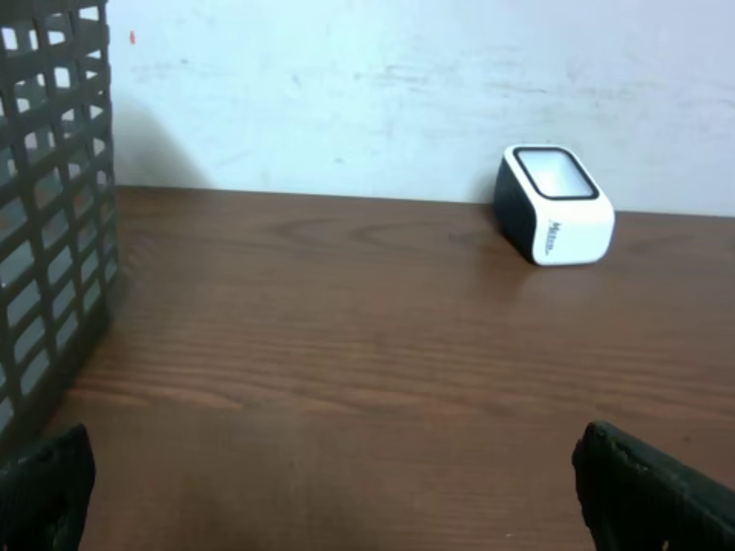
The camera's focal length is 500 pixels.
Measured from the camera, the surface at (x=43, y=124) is 230 mm away.
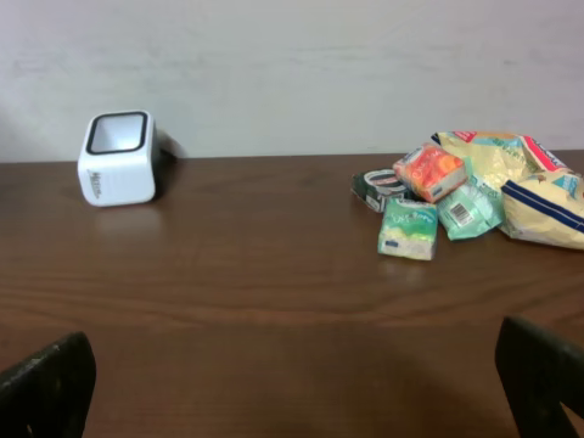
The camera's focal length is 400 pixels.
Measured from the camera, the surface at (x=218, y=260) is 396 mm away.
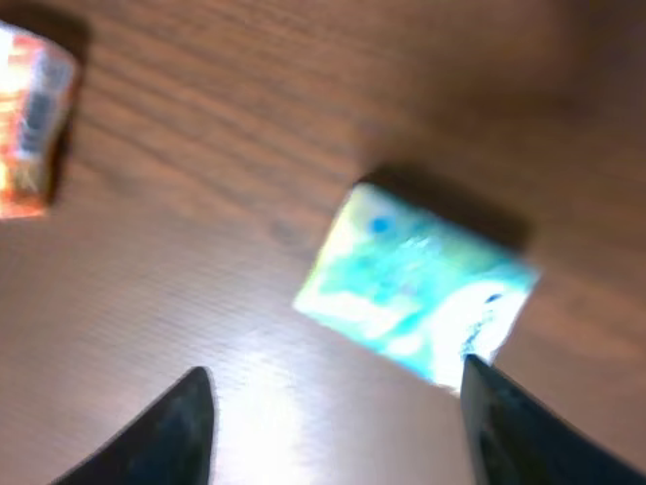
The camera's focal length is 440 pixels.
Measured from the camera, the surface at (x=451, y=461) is 192 mm away.
